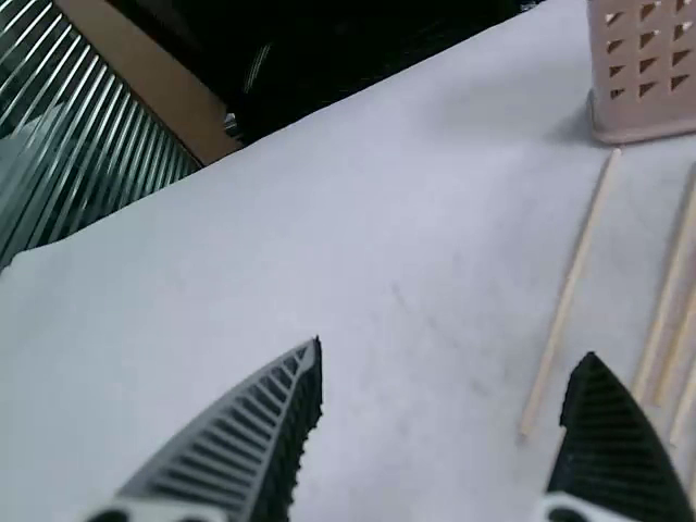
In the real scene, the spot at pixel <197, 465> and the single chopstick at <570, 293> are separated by 24.7cm, point to point.
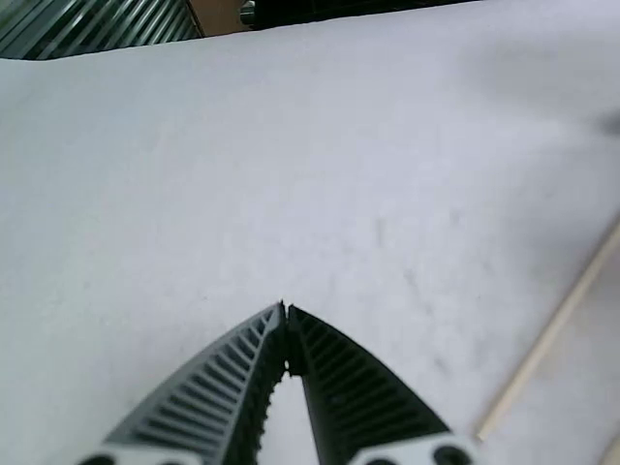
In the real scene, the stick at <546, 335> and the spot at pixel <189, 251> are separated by 21.8cm, point to point.
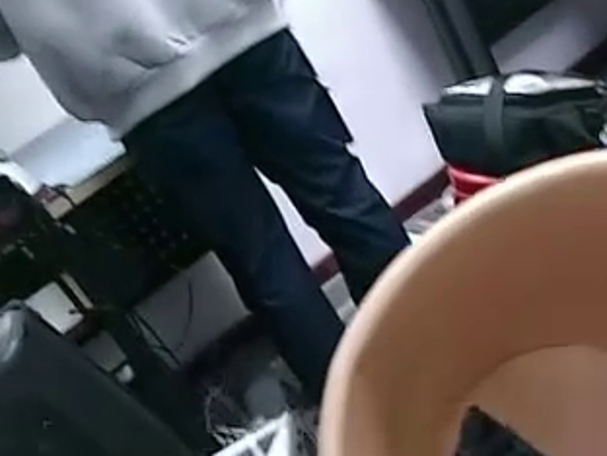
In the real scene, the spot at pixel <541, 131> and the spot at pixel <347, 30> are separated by 96.9cm, point to point.
